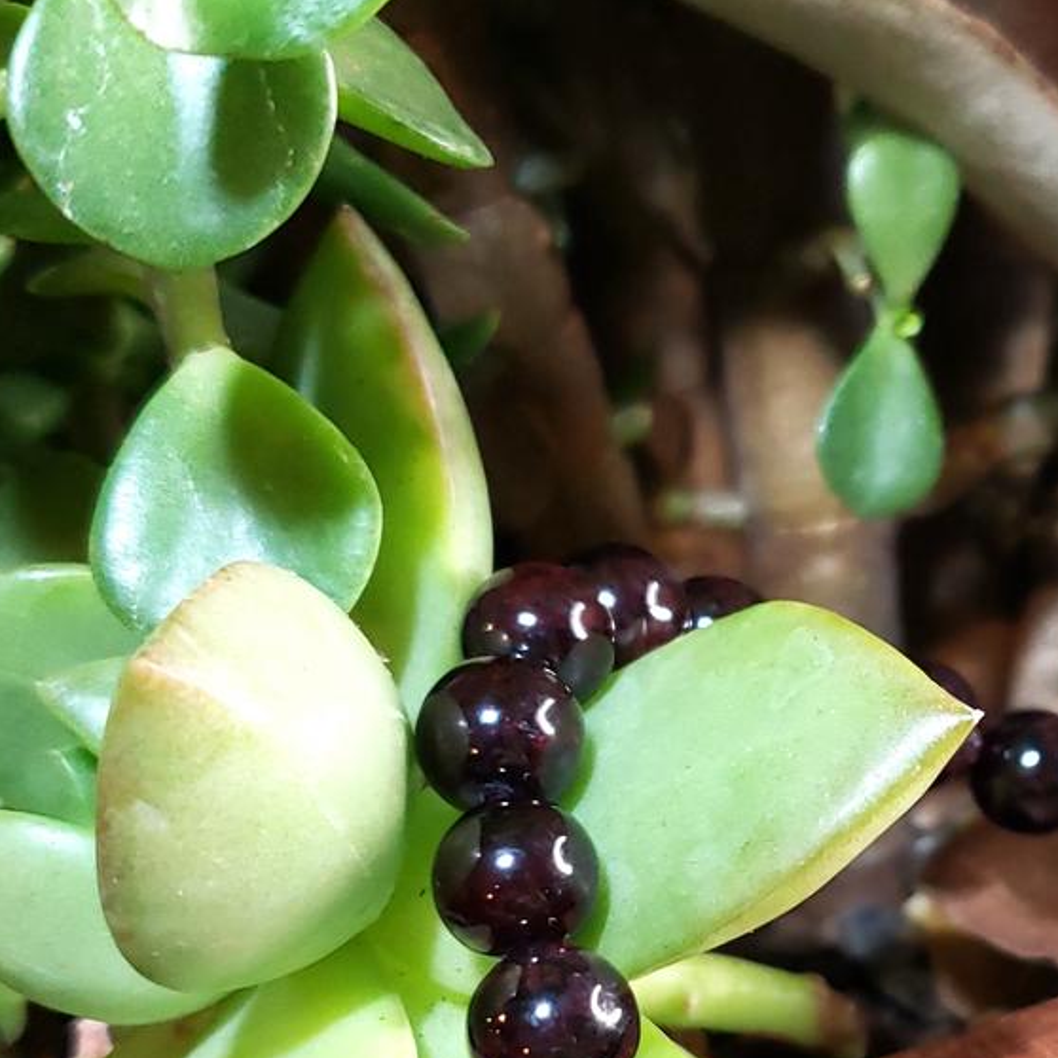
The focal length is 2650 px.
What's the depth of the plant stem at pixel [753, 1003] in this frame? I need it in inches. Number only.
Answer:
5.7
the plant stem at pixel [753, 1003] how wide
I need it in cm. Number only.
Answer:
0.4
